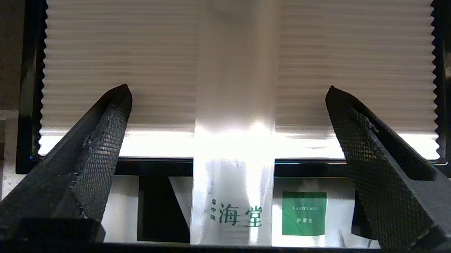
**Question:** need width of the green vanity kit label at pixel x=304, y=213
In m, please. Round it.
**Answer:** Around 0.03 m

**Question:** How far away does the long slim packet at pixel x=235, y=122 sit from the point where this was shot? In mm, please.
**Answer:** Around 118 mm

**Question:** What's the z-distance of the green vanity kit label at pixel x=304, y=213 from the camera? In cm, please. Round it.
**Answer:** Around 17 cm

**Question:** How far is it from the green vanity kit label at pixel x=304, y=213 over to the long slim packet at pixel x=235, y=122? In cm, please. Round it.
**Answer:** Around 10 cm

